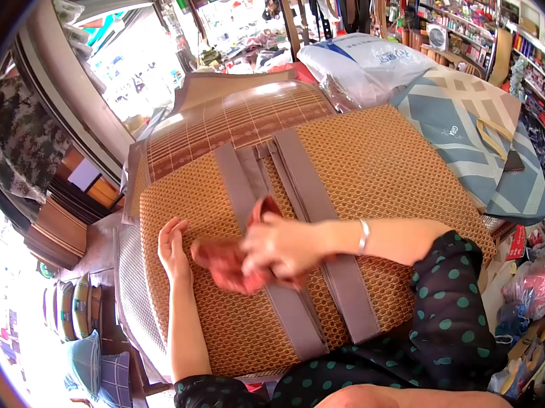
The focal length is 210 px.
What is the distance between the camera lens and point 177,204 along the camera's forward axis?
46.3 cm

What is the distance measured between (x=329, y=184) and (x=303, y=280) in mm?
192

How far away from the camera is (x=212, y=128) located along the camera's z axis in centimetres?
57.1

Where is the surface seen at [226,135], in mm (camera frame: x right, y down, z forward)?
(-132, -194, 562)

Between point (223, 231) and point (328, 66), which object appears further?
point (328, 66)

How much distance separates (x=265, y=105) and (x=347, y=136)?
0.270m

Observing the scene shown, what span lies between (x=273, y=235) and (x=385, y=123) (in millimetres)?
407

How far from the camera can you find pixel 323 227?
330 mm

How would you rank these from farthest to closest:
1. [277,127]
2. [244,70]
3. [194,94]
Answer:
[244,70]
[194,94]
[277,127]

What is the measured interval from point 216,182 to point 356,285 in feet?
1.189

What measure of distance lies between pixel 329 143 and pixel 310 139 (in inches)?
1.74

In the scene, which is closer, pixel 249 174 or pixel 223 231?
pixel 223 231

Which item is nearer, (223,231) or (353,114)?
(223,231)

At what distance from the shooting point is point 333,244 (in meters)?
0.304

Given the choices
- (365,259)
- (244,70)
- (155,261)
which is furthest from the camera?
(244,70)

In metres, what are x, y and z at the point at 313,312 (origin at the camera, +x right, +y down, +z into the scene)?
(0.065, 0.181, 0.311)

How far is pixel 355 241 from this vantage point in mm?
297

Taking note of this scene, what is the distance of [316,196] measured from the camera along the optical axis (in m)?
0.396

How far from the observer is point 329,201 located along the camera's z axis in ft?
1.259

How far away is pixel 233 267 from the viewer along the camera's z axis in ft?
1.098

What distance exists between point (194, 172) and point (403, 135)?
52.8cm

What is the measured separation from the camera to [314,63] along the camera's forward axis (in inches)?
24.91

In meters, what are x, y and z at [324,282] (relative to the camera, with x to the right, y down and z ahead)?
(0.087, 0.136, 0.334)
